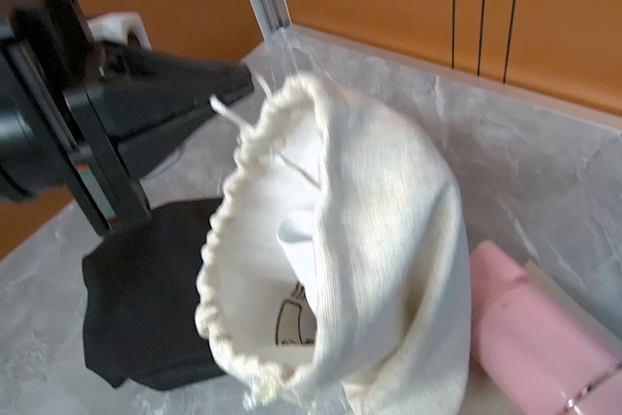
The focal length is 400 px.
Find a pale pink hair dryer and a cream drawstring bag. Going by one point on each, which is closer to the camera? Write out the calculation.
Pale pink hair dryer: pixel (566, 370), depth ~ 22.7 cm
Cream drawstring bag: pixel (373, 211), depth ~ 17.0 cm
Comparison: 17.0 < 22.7
Answer: cream drawstring bag
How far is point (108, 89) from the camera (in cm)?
17.3
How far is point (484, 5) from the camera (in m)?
0.451
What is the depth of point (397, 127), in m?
0.180
